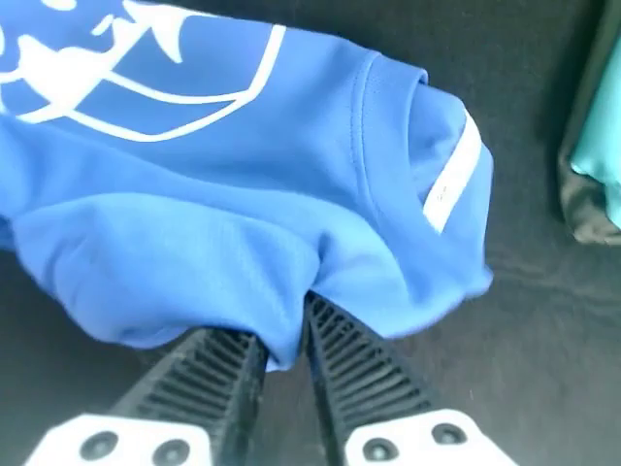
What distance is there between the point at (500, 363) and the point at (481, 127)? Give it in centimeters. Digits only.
13.3
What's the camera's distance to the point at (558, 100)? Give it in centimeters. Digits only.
23.8
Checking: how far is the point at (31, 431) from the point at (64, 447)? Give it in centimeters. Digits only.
23.0
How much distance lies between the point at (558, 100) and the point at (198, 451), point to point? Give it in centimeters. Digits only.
24.8
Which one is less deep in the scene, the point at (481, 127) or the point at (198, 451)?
point at (198, 451)
